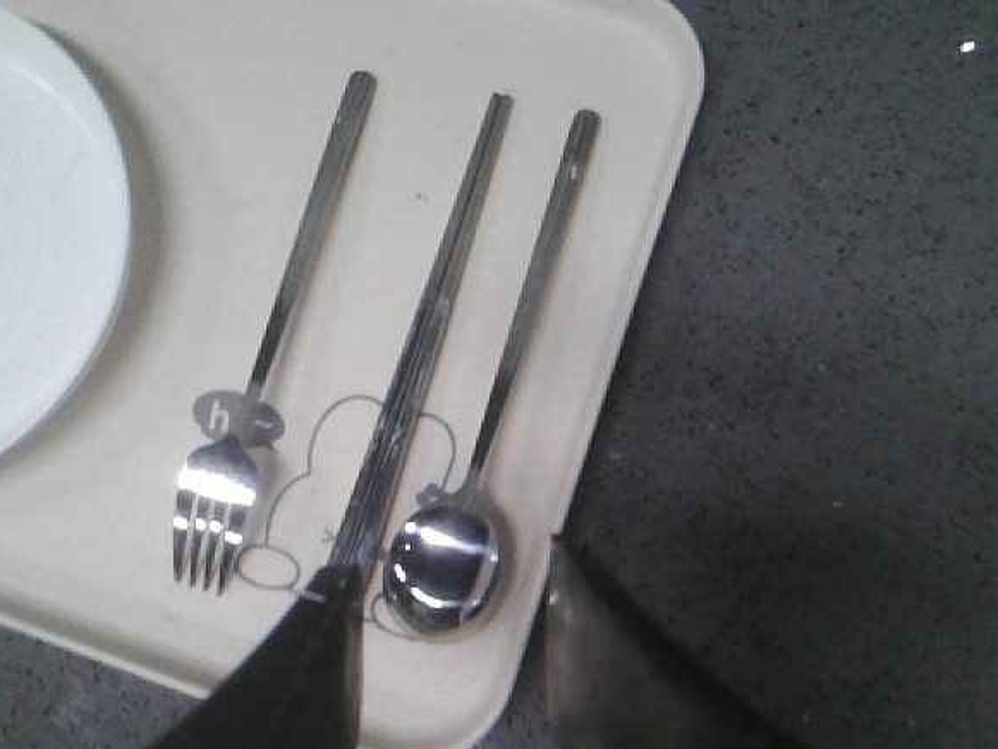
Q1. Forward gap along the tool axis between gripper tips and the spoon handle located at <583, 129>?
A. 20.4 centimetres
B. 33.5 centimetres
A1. A. 20.4 centimetres

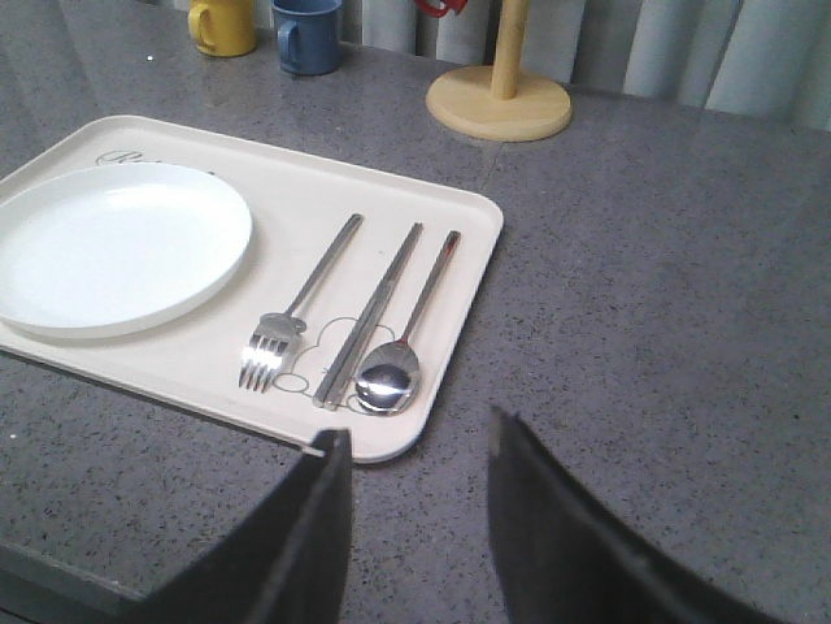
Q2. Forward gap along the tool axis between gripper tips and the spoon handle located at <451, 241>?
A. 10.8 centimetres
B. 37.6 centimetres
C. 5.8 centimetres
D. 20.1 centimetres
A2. B. 37.6 centimetres

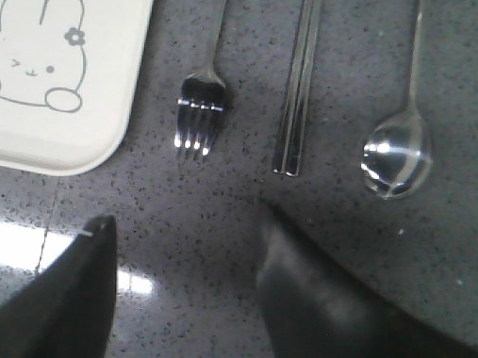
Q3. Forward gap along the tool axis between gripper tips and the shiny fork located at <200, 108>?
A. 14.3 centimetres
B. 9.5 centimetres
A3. A. 14.3 centimetres

